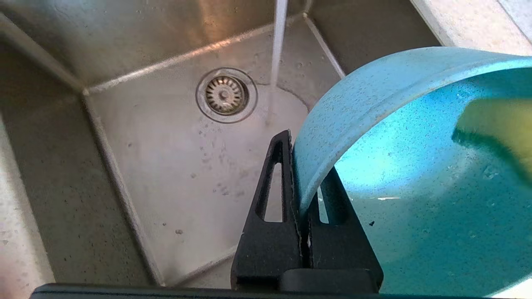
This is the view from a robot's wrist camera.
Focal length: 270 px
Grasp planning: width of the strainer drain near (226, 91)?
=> About 11.6 centimetres.
